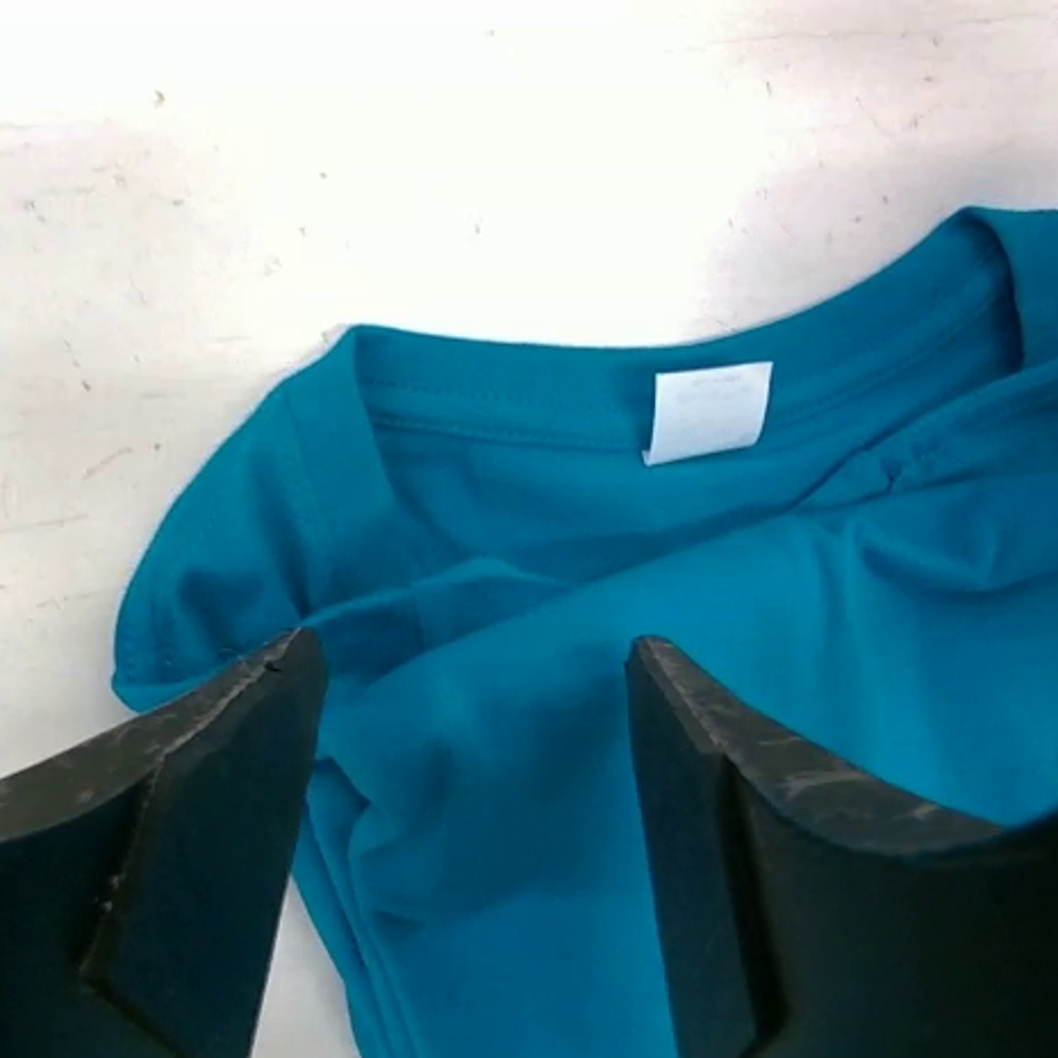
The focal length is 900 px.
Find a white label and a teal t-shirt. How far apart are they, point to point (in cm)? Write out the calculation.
White label: pixel (713, 408), depth ≈ 19.0 cm
Teal t-shirt: pixel (895, 569), depth ≈ 18.5 cm
Difference across the image ≈ 5.0 cm
Depth difference = 19.0 - 18.5 = 0.5 cm
Distance = √(difference across the image² + depth difference²) = √(5.0² + 0.5²) = 5.0 cm
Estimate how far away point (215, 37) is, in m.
0.18
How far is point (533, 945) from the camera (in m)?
0.17
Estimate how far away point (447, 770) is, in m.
0.16
